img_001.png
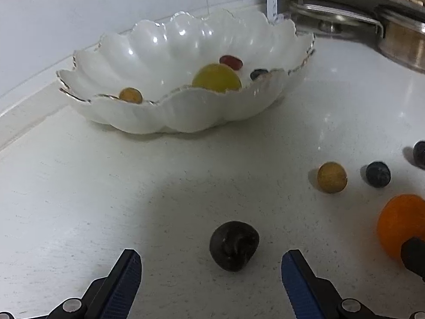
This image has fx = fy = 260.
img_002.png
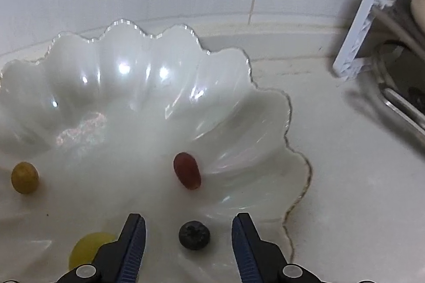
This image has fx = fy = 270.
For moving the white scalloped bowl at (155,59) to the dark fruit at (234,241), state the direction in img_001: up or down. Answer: Down.
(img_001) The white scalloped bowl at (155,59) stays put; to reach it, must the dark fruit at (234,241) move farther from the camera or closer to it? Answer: Farther.
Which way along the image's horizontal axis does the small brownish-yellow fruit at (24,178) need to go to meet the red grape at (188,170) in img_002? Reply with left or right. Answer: Right.
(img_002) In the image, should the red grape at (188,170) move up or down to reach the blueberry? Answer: Down.
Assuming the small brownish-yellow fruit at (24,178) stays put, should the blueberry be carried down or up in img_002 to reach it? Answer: Up.
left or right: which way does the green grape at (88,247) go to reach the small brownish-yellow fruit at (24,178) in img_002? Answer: Left.
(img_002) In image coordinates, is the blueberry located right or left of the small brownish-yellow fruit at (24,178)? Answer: Right.
